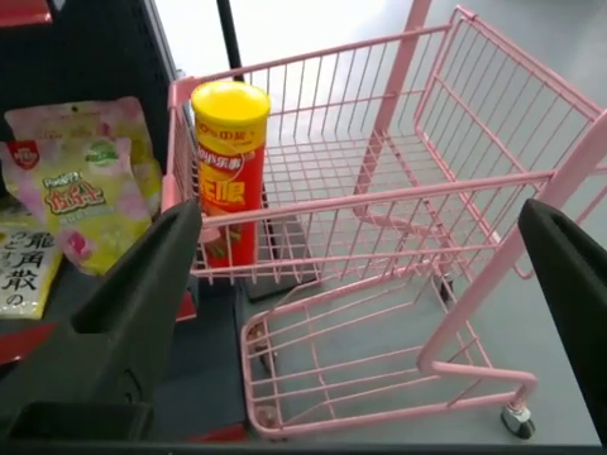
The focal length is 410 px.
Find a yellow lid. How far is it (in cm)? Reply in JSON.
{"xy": [230, 101], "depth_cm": 35.4}
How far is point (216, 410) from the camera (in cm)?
87.9
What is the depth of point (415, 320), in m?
1.122
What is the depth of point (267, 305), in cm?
117.8
